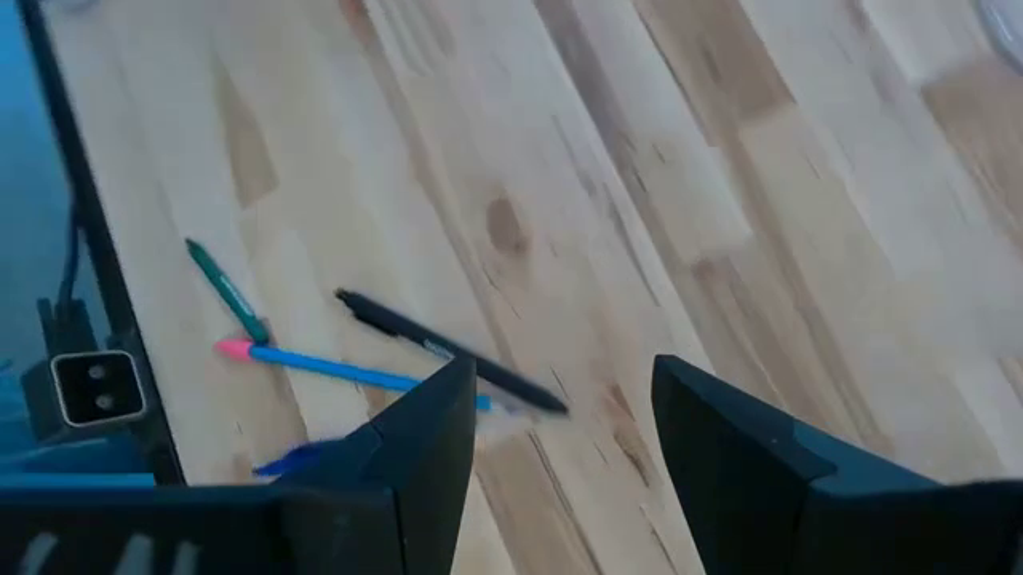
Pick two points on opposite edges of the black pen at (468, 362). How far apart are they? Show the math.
Physical span ≈ 14.5 cm
Endpoints: (336, 295), (566, 413)
Apparent span = √((566 − 336)² + (413 − 295)²) = 259 px
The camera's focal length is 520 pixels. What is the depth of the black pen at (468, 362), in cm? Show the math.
Distance from the camera = focal length × physical span / apparent span = 520 × 14.5 / 259 = 29.1 cm
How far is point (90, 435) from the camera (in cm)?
29.2
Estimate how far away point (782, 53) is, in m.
0.248
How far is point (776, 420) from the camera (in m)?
0.075
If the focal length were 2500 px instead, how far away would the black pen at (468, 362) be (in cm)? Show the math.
Distance from the camera = focal length × physical span / apparent span = 2500 × 14.5 / 259 = 140.0 cm
